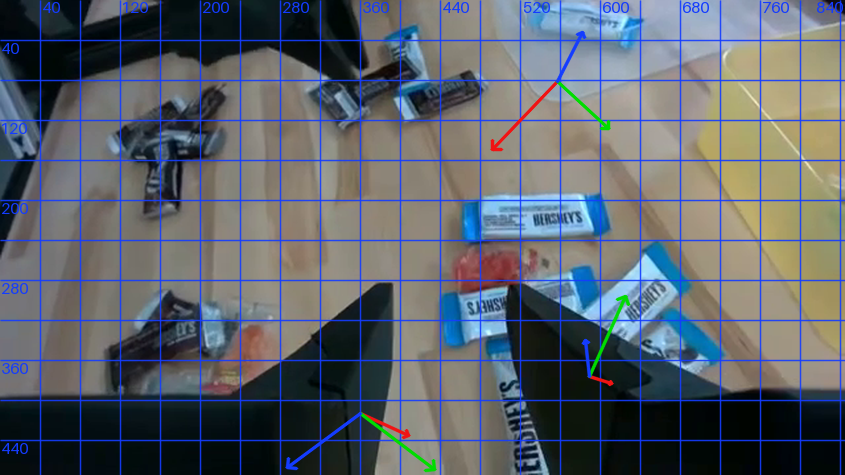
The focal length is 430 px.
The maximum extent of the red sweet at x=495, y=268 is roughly five centimetres.
